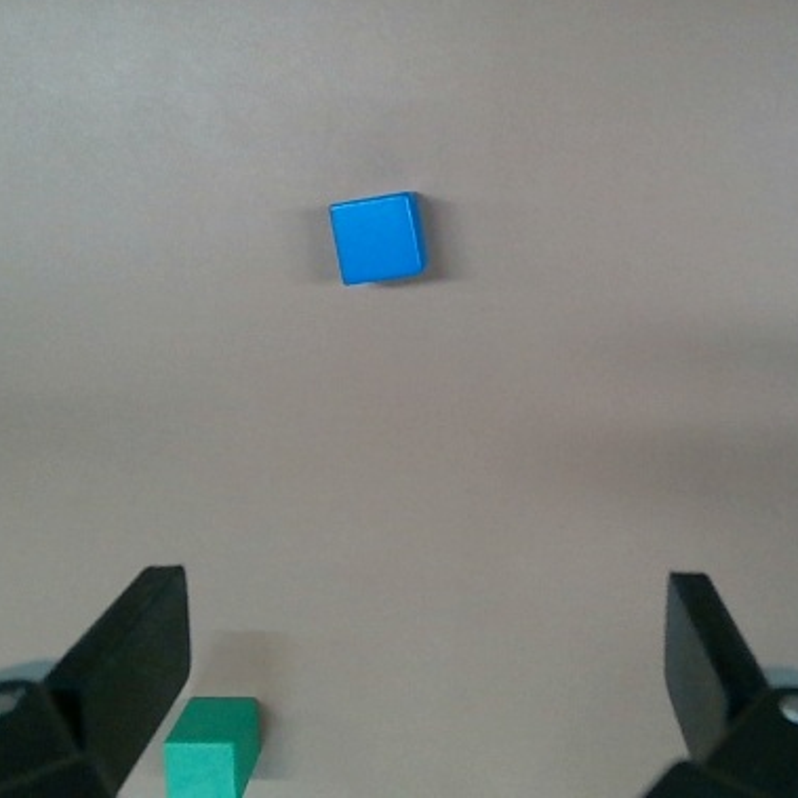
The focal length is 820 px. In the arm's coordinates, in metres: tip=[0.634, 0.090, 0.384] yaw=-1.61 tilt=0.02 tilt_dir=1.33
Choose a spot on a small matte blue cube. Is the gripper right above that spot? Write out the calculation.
Small matte blue cube: pixel (380, 230)
Going straight down, the gripper lands at: (480, 320)
Offset right in the image ~ -0.060 m
Offset up in the image ~ 0.063 m
Image right, in the arm's axes = (cos(yaw), sin(yaw)) = (cos(-1.61), sin(-1.61)) = (-0.039, -0.999)
Image up, in the arm's axes = (-sin(yaw), cos(yaw)) = (0.999, -0.039)
Move = offset right * image right + offset up * image up = -0.060 * (-0.039, -0.999) + 0.063 * (0.999, -0.039) = (0.065, 0.057) m
Target = tip + move = (0.634, 0.090) + (0.065, 0.057) = (0.699, 0.147) m
Length of the move = sqrt(0.065**2 + 0.057**2) = 0.086 m
Lined up (within 0.02 m)? 0.086 >= 0.02, so no
